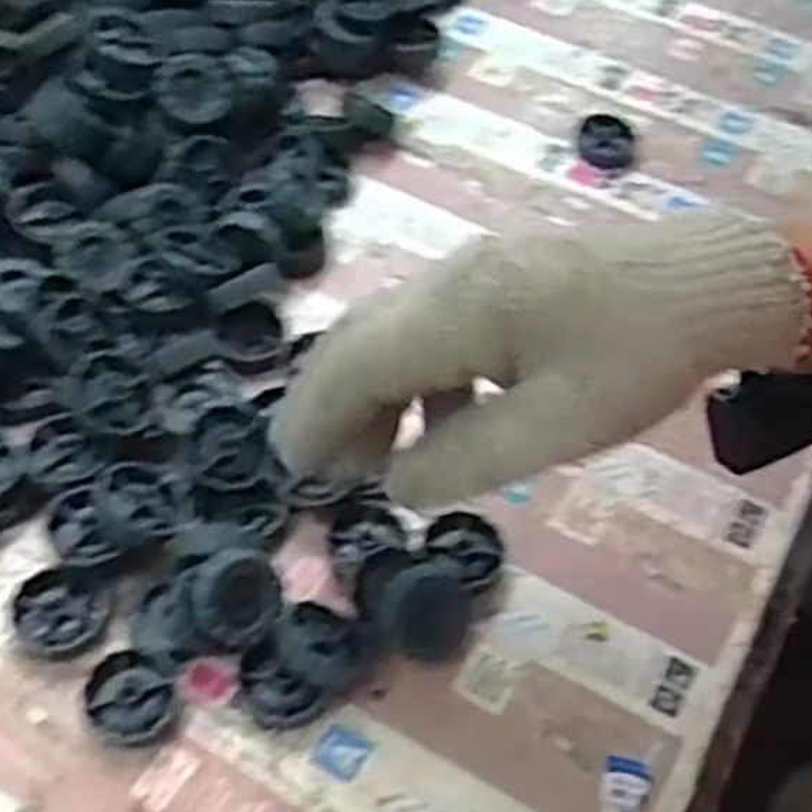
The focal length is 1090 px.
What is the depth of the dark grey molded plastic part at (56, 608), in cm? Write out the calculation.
Edges: (12, 613), (112, 613)
Actual size ≈ 4.2 cm
Apparent size = 112 - 12 = 100 px
Distance = focal length × actual size / apparent size = 1090 × 4.2 / 100 = 45.8 cm
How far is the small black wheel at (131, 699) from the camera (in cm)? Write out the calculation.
Edges: (82, 704), (181, 704)
Actual size ≈ 3.9 cm
Apparent size = 181 - 82 = 99 px
Distance = focal length × actual size / apparent size = 1090 × 3.9 / 99 = 42.9 cm
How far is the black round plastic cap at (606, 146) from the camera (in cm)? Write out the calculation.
Edges: (576, 142), (636, 142)
Actual size ≈ 3.5 cm
Apparent size = 636 - 576 = 60 px
Distance = focal length × actual size / apparent size = 1090 × 3.5 / 60 = 63.6 cm
